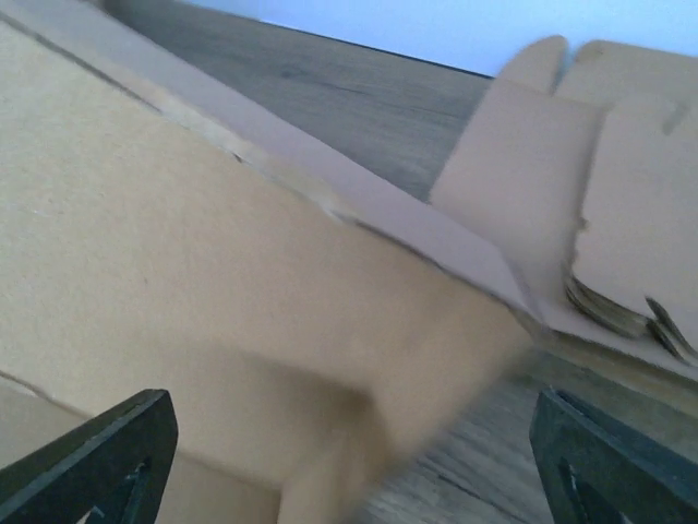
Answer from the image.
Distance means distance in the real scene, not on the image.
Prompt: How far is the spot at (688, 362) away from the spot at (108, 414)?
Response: 0.286 m.

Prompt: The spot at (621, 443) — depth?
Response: 0.070 m.

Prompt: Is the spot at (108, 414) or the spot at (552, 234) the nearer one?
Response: The spot at (108, 414).

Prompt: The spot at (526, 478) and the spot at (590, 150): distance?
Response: 0.291 m.

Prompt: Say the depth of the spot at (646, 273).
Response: 0.286 m.

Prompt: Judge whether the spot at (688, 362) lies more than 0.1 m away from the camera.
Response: Yes.

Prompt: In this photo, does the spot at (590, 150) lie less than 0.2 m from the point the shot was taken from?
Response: No.

